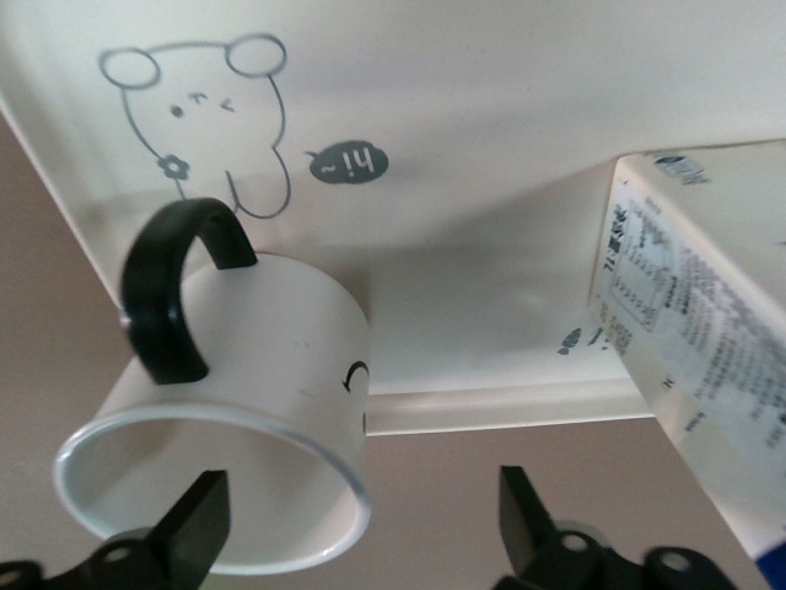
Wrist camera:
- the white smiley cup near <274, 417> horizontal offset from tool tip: 2.2 cm left
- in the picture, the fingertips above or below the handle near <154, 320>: below
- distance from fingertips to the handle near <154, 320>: 9.0 cm
